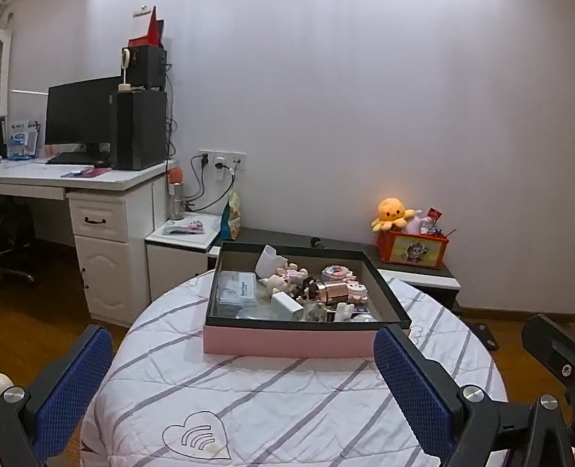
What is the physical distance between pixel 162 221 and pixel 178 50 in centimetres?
91.1

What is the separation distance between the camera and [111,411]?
0.868 ft

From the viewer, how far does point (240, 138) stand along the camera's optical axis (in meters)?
1.522

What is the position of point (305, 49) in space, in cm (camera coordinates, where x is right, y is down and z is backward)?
(11.4, -88.9, -135.1)

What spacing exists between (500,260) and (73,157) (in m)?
2.596

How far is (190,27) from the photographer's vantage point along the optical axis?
1.327 m

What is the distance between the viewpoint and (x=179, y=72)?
1413mm

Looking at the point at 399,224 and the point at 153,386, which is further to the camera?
the point at 399,224

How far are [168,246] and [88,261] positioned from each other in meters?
0.382

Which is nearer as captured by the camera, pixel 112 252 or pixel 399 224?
pixel 112 252

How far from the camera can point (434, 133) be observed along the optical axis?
1.444 meters

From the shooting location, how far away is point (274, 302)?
454 mm

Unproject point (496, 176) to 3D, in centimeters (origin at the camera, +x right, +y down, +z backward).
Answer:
(119.9, -31.5, -148.1)

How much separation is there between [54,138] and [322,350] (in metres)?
1.827

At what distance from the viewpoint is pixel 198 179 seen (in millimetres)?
1595

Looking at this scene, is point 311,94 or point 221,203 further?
point 221,203

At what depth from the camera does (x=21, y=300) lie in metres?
1.280
